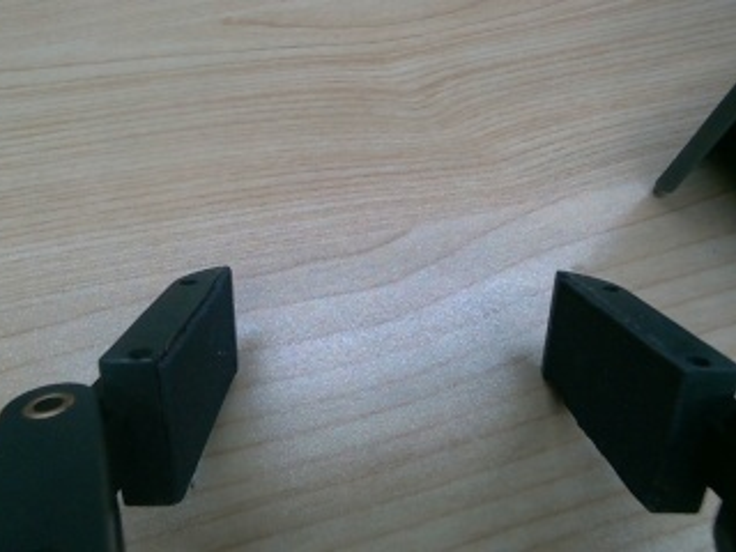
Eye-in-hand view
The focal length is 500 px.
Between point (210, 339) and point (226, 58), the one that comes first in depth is point (210, 339).
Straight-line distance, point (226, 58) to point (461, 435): 130 millimetres.
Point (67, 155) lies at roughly 133 millimetres from the camera.
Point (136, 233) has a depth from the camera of 122 millimetres.
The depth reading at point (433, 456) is 99 millimetres.
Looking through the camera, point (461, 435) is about 102 millimetres away.
